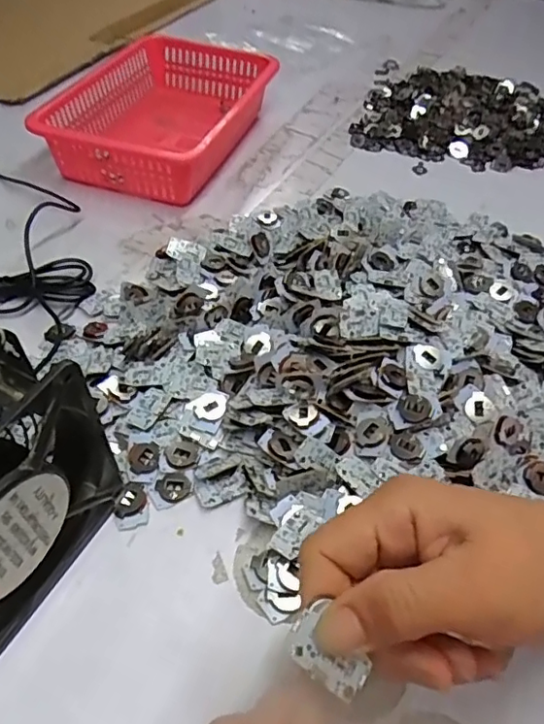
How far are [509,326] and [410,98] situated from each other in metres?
0.393

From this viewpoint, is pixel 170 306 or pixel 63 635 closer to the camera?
pixel 63 635

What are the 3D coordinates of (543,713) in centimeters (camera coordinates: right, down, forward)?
(12.6, 16.3, 25.8)

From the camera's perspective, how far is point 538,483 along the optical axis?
327mm

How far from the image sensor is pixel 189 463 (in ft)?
1.092

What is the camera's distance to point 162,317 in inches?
15.21

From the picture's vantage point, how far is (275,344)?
37.7cm

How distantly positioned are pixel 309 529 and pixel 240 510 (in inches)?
1.85

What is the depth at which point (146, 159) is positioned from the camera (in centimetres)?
48.1

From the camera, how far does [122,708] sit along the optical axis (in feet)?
0.836

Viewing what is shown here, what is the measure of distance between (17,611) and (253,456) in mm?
144

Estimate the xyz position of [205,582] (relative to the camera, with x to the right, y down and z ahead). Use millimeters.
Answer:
(-35, 116, 293)

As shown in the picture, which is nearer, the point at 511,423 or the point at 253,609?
the point at 253,609

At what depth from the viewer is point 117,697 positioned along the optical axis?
10.14 inches

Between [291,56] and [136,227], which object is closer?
[136,227]

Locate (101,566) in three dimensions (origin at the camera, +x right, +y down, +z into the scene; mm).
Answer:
(-90, 108, 295)

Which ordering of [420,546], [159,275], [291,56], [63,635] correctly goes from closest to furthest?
1. [420,546]
2. [63,635]
3. [159,275]
4. [291,56]

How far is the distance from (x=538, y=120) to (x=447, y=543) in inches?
24.58

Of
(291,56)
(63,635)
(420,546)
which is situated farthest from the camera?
(291,56)

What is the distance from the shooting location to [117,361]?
1.242 feet

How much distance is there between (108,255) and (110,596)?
0.286m

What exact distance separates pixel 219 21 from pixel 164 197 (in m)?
0.504

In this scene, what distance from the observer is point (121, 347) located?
38.4cm
